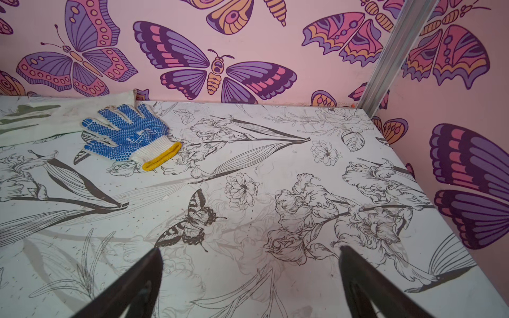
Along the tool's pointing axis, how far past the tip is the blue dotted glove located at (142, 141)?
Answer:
25.7 cm
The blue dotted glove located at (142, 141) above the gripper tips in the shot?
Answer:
Yes
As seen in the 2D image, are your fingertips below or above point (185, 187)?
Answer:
Below
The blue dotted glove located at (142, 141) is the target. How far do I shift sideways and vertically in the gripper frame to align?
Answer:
Left 21.2 cm; down 4.4 cm
